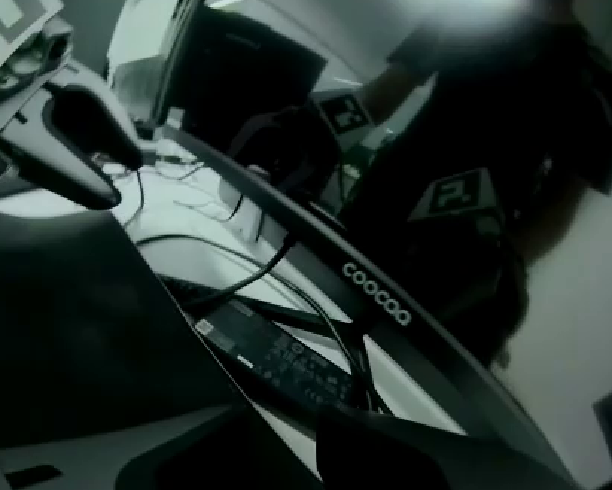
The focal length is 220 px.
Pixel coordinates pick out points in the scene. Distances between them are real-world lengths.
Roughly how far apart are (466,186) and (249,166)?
0.14 m

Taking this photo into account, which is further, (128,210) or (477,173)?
(128,210)

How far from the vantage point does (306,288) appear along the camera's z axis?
10.52 inches

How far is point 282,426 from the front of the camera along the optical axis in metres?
0.12

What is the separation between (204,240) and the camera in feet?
0.92

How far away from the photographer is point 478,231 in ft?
0.28

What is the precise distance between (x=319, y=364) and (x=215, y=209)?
31.1 cm

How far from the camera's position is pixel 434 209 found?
9.7 centimetres

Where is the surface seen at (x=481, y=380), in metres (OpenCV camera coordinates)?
(0.086, 0.060, 0.080)

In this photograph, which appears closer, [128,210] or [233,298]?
[233,298]

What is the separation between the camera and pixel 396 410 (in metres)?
0.17

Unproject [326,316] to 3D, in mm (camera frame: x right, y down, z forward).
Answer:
(20, 66, 200)

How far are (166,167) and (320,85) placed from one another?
458 mm

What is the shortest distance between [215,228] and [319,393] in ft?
0.87

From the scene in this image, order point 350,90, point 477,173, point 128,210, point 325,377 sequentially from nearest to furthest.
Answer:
point 477,173
point 350,90
point 325,377
point 128,210

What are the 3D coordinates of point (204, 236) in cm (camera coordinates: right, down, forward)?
(-13.7, -1.5, 29.2)

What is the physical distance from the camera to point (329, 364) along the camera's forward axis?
15.9 cm

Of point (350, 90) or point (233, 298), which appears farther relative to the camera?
point (233, 298)

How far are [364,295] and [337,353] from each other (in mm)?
108

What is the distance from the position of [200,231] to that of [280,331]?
0.20 m

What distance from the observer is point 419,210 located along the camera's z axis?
101 mm

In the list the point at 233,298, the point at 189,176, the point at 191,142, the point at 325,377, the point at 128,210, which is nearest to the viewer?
the point at 325,377

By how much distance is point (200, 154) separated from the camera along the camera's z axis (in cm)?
20.7
